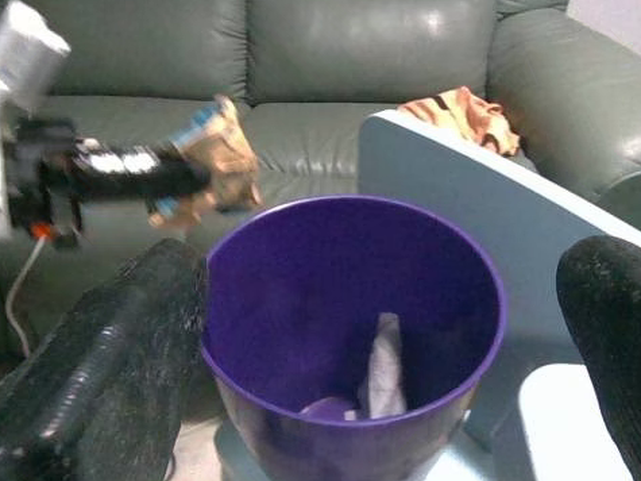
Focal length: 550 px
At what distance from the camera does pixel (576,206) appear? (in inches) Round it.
About 20in.

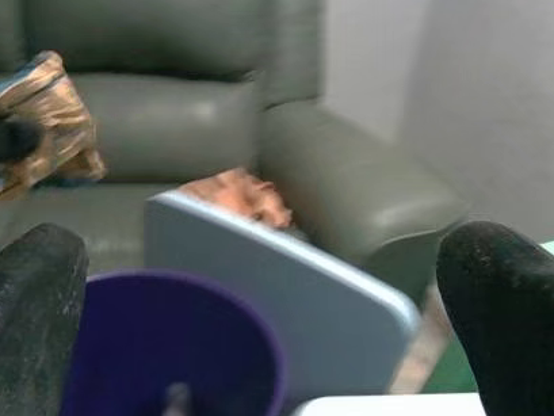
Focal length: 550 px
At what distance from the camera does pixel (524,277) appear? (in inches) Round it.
About 3in.

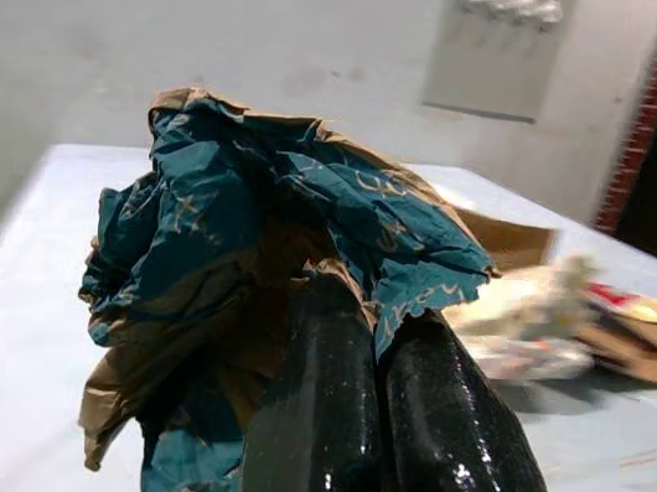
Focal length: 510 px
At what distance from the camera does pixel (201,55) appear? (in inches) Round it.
About 33in.

